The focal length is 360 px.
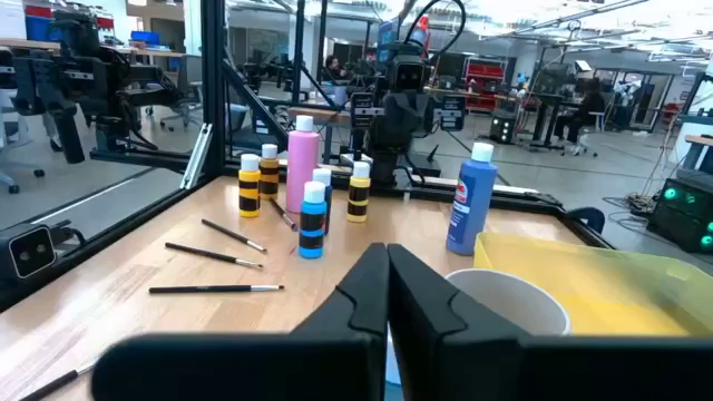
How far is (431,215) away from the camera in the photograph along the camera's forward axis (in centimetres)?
68.3

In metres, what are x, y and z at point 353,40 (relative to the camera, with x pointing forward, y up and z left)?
(4.332, 1.884, 0.014)

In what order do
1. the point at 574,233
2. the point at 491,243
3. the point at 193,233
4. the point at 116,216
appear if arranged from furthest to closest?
1. the point at 574,233
2. the point at 116,216
3. the point at 193,233
4. the point at 491,243

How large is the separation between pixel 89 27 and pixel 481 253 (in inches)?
33.39

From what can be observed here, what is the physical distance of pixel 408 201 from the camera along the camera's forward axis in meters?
0.75

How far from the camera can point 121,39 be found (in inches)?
163.73

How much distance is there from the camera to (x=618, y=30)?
4.62 m

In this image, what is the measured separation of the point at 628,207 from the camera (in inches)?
144.43

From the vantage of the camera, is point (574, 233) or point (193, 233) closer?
point (193, 233)

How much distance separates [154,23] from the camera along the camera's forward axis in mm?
4302

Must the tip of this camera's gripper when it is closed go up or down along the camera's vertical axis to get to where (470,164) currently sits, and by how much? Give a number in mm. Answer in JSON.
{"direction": "up", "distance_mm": 65}

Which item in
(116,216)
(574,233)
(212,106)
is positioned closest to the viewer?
(116,216)

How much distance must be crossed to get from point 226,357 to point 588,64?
6129 millimetres

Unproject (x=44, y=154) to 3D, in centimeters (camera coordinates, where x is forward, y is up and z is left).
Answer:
(340.2, 41.0, 294.9)

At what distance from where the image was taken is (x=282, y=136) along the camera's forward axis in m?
0.74

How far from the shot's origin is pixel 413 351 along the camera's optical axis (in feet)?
0.25

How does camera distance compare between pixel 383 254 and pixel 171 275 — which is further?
pixel 171 275

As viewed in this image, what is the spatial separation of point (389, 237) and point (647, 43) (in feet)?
19.31

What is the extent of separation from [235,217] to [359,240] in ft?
0.67

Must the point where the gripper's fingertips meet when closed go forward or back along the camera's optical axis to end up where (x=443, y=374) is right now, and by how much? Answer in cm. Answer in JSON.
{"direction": "back", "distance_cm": 5.1}

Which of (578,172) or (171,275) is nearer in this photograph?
(171,275)

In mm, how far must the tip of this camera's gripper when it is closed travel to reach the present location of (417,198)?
664

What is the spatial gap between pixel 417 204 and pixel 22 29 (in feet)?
12.44

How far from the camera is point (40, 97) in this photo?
2.194 ft

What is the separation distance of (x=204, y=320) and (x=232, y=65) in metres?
0.54

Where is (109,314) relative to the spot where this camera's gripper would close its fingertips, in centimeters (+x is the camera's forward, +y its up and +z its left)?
(23.7, -9.5, 24.7)

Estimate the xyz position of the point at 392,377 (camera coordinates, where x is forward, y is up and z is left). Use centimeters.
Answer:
(30.2, -15.1, -3.2)
